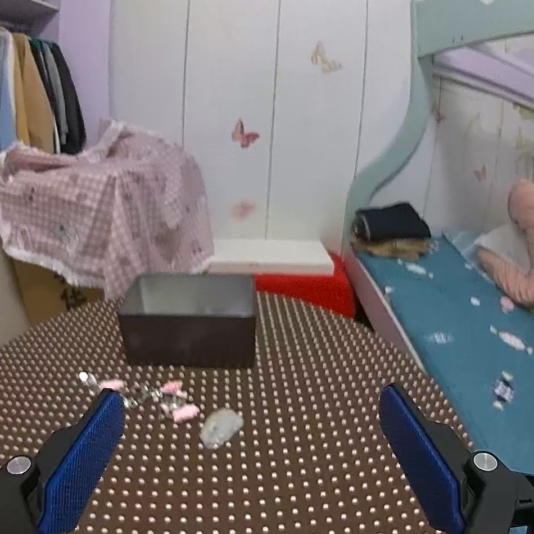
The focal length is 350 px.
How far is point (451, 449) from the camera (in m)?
0.072
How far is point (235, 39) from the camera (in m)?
1.212
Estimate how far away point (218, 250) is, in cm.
152.5
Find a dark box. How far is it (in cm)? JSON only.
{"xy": [174, 319], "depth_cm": 33.8}
